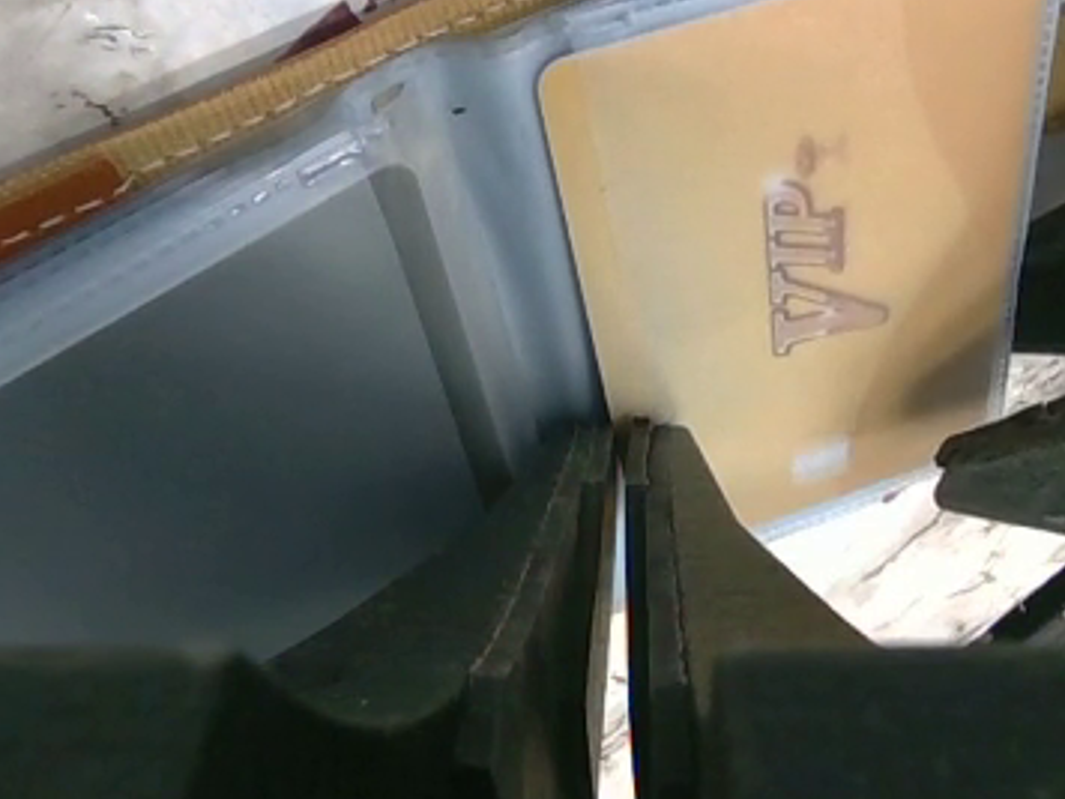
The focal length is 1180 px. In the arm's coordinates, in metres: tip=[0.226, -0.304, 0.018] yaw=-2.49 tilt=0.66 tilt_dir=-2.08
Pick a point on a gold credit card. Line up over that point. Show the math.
Gold credit card: pixel (794, 175)
Spot straight below the gripper: (621, 450)
Error right in the picture ≈ 0.017 m
Error up in the picture ≈ 0.039 m
Picture right, in the arm's axes = (cos(yaw), sin(yaw)) = (cos(-2.49), sin(-2.49)) = (-0.795, -0.606)
Picture up, in the arm's axes = (-sin(yaw), cos(yaw)) = (0.606, -0.795)
Move = error right × picture right + error up × picture up = 0.017 × (-0.795, -0.606) + 0.039 × (0.606, -0.795) = (0.010, -0.041) m
Target = tip + move = (0.226, -0.304) + (0.010, -0.041) = (0.236, -0.345) m
Length of the move = √(0.010² + (-0.041)²) = 0.042 m
Lined up before moving (within 0.02 m)? 0.042 ≥ 0.02, so no
